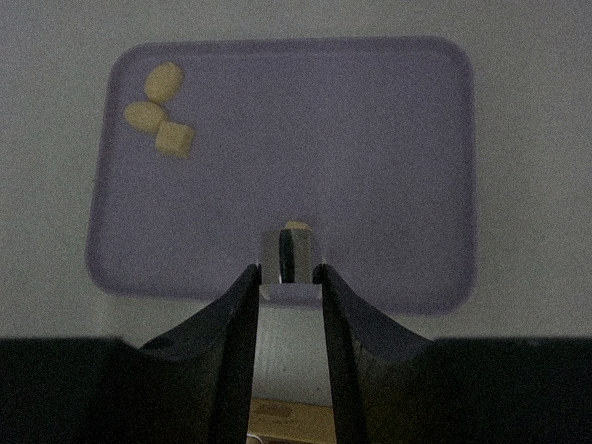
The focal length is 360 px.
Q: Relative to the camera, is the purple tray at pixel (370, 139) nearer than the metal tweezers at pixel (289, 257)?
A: No.
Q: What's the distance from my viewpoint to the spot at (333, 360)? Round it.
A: 10cm.
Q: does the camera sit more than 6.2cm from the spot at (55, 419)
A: No.
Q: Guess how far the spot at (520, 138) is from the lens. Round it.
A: 28cm.
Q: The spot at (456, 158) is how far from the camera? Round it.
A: 28cm.
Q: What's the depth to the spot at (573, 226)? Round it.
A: 27cm.
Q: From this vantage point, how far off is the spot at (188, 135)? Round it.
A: 30cm.
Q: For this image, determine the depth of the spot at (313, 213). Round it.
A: 29cm.
